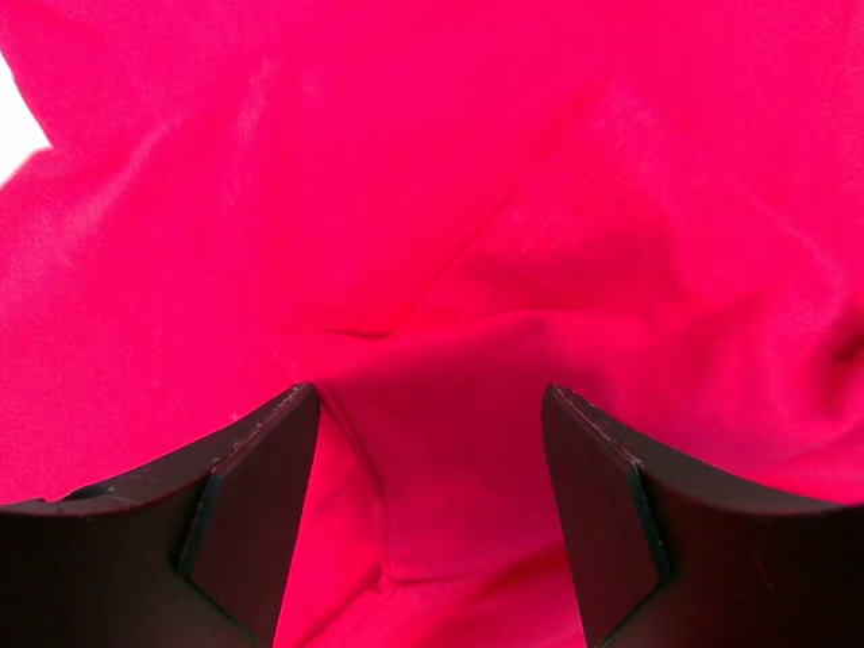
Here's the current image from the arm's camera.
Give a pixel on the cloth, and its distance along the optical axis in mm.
446,446, 187 mm
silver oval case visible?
no
